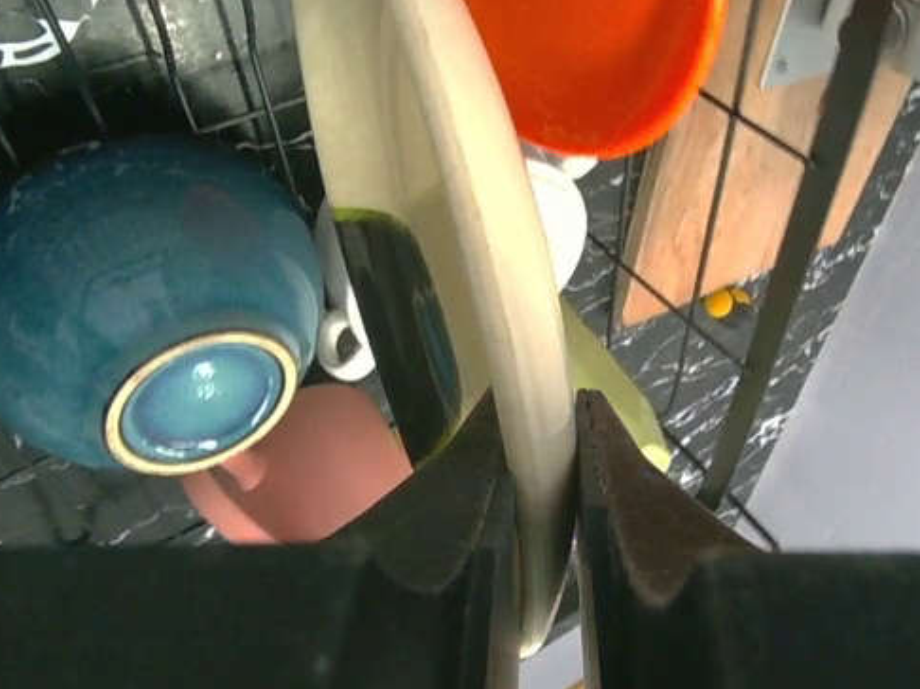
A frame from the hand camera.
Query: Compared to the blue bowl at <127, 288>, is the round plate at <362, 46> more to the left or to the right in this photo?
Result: Right
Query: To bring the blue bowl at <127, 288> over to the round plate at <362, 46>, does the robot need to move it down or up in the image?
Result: Up
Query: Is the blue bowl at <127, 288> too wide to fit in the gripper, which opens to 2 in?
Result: Yes
